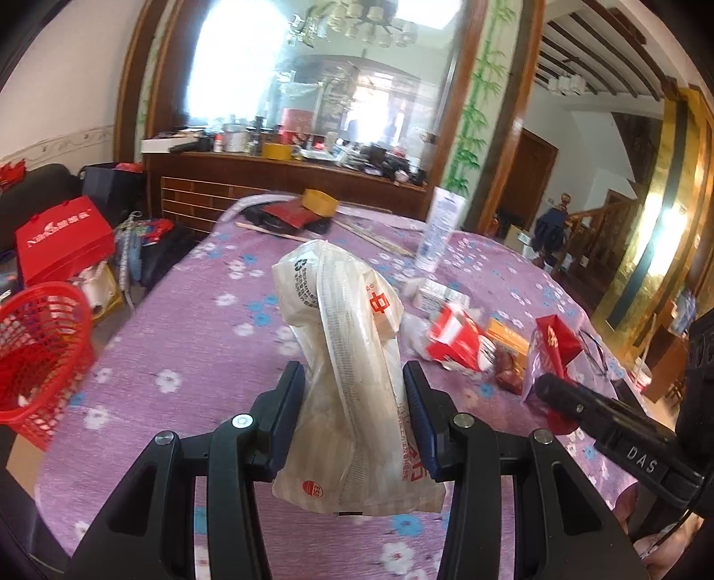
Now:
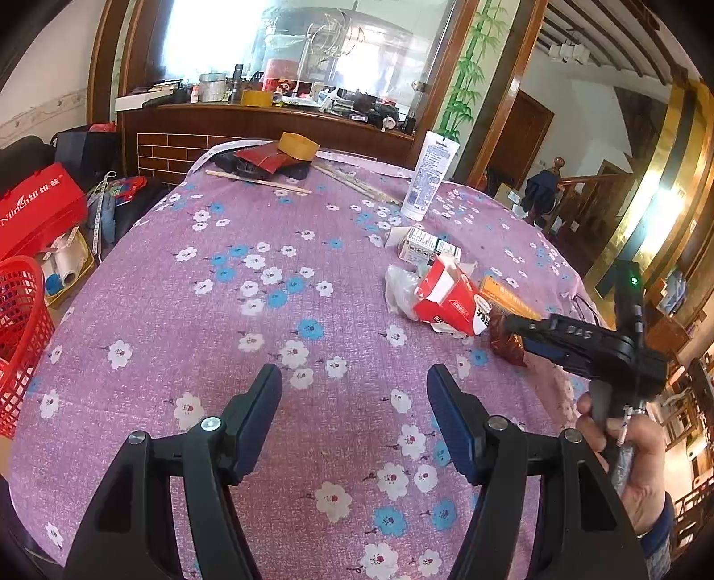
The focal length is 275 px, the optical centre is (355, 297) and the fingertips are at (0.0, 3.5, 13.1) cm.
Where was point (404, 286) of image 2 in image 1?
[418, 330]
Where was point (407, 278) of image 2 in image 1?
[421, 324]
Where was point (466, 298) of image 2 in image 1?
[472, 339]
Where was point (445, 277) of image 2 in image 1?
[453, 321]
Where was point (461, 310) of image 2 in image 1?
[467, 349]
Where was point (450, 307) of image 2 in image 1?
[457, 346]
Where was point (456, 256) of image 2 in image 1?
[463, 302]
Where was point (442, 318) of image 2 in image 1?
[451, 357]
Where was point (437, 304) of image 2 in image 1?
[447, 344]
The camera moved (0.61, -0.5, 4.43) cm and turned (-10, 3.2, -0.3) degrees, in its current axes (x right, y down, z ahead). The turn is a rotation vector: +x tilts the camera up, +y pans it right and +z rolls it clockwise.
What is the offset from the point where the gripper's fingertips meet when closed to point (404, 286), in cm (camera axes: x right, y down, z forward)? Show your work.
Same point in image 1: (418, 330)
Lens distortion: small
Without the rotation = (418, 330) rotated by (10, -3.2, 0.3) degrees = (402, 282)
Disparity in y = 282 − 286 = -4 px, too small to triangulate
Depth ≈ 25.5 cm
Right of the camera = (x − centre x) × depth ÷ focal length = (404 − 355) × 25.5 ÷ 275 = 4.5 cm
Down from the camera = (y − centre y) × depth ÷ focal length = (286 − 297) × 25.5 ÷ 275 = -1.0 cm
Offset = (right, down, depth) − fingertips = (4.5, -1.0, 25.5) − (0.0, 3.5, 13.1) = (4.5, -4.5, 12.4) cm
Is that point where the fingertips would close? no
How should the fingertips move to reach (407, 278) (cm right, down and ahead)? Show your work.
Same point in image 1: (421, 324)
Lens distortion: small
Without the rotation = (421, 324) rotated by (10, -3.2, 0.3) degrees = (405, 276)
Disparity in x = 405 − 407 = -2 px, too small to triangulate
Depth ≈ 25.6 cm
Right of the camera ≈ 5.0 cm
Down from the camera ≈ -1.7 cm
Offset = (right, down, depth) − fingertips = (5.0, -1.7, 25.6) − (0.0, 3.5, 13.1) = (5.0, -5.2, 12.5) cm
Is that point where the fingertips would close? no
